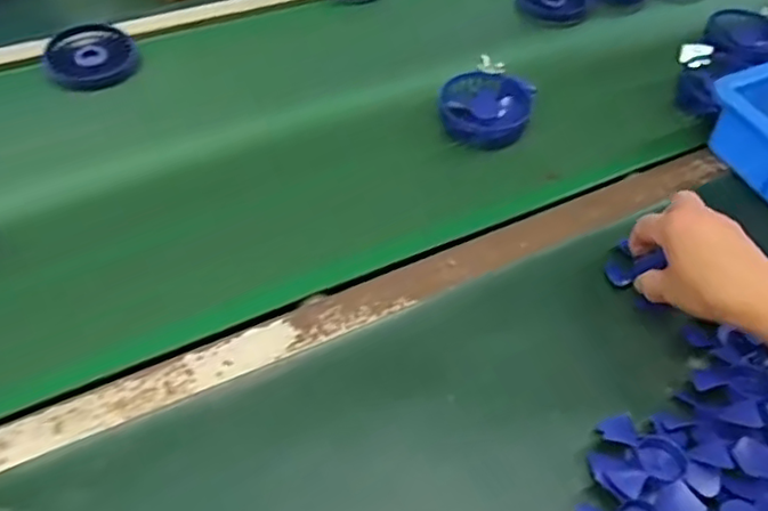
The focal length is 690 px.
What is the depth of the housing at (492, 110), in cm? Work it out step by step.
Endpoints: (437, 108), (533, 108)
Actual size ≈ 9.3 cm
Size in the image = 533 - 437 = 96 px
Depth = focal length × actual size / size in the image = 690 × 9.3 / 96 = 66.8 cm
